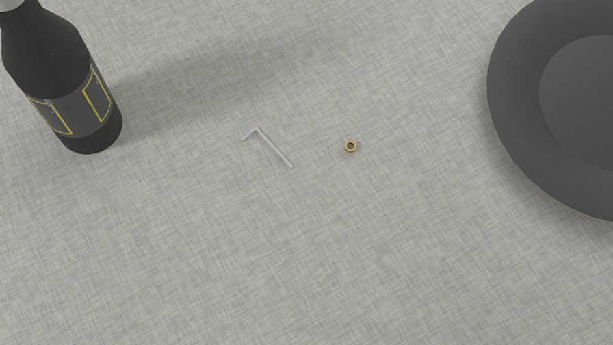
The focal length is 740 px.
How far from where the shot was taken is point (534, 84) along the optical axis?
2.293ft

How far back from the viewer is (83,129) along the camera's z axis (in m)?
0.625

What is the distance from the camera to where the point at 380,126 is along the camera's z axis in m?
0.688

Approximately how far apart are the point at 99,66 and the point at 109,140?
8.3 cm

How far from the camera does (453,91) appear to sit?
2.302ft

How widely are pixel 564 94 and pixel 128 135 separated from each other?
40.7cm

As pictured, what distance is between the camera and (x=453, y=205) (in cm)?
66.3

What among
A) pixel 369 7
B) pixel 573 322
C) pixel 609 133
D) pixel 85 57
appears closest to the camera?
pixel 85 57

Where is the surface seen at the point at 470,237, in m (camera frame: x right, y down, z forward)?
(0.144, 0.057, 0.653)

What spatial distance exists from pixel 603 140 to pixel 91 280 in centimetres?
47.4

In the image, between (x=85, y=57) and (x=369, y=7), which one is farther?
(x=369, y=7)

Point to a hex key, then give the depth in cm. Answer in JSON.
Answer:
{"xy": [269, 143], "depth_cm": 67.7}

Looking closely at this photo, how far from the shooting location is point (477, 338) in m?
0.623

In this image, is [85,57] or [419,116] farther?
[419,116]

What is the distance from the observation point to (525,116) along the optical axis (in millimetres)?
683

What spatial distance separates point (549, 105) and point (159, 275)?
0.387 meters

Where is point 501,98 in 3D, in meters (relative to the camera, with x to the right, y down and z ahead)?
(0.180, -0.068, 0.685)

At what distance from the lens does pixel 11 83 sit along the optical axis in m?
0.697
